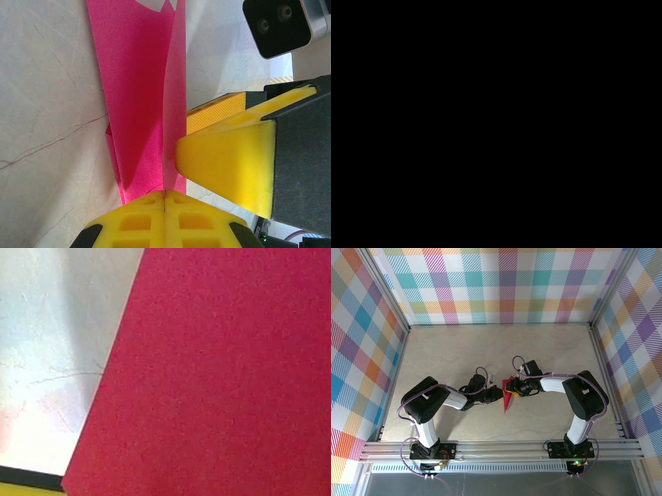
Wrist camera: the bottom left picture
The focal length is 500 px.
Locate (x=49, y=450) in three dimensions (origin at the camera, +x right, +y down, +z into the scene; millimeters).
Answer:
(-45, 30, 201)

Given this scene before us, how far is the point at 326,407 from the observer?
0.075m

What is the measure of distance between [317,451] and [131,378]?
0.039 meters

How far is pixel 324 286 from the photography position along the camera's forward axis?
7.0 centimetres

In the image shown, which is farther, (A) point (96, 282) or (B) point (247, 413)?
(A) point (96, 282)

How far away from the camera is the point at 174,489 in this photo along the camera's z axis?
0.317 ft

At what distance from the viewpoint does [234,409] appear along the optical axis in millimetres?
84

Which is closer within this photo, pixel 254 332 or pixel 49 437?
pixel 254 332

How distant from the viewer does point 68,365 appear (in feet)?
0.532

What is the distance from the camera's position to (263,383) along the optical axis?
80mm

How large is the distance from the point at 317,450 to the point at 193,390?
0.024 metres

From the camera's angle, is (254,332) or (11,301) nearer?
(254,332)

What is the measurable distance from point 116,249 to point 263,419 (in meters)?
0.060

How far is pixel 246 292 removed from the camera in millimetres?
78

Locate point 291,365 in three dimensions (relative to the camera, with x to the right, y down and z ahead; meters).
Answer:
(0.020, -0.001, 0.076)

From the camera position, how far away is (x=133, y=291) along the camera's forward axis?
95 mm

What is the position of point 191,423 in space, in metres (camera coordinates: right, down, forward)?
(0.005, 0.009, 0.091)

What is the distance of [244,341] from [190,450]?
0.95 inches

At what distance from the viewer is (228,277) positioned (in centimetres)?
8.0

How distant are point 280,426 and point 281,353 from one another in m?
0.012

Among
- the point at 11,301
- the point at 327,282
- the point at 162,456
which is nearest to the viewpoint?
the point at 327,282

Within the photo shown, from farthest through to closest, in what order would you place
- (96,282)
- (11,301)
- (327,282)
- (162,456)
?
(11,301) > (96,282) > (162,456) > (327,282)

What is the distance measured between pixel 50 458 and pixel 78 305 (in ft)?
0.270
